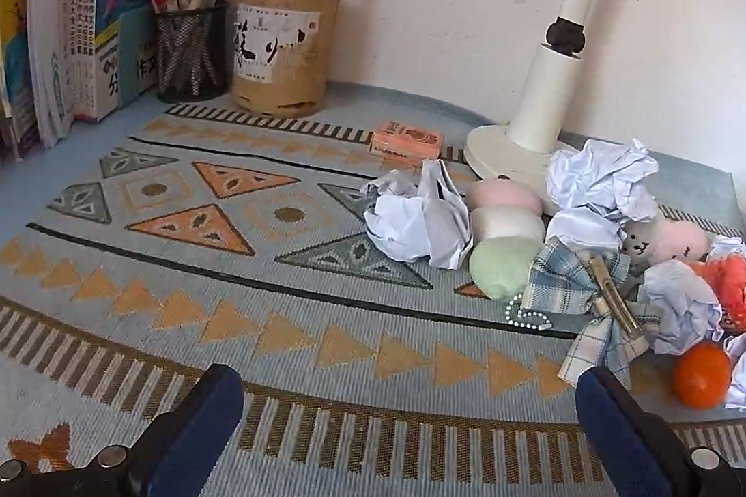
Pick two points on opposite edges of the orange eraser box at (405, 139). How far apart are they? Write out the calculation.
Physical size ≈ 5.7 cm
Endpoints: (372, 134), (441, 146)
Apparent size = √((441 − 372)² + (146 − 134)²) = 70 px
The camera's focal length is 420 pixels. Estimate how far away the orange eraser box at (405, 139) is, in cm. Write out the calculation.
Distance = focal length × physical size ÷ apparent size = 420 × 5.7 ÷ 70 = 34.2 cm
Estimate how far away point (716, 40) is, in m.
0.35
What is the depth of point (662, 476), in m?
0.06
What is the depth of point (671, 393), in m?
0.20
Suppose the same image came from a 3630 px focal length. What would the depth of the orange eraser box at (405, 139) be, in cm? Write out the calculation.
Distance = focal length × physical size ÷ apparent size = 3630 × 5.7 ÷ 70 = 295.6 cm
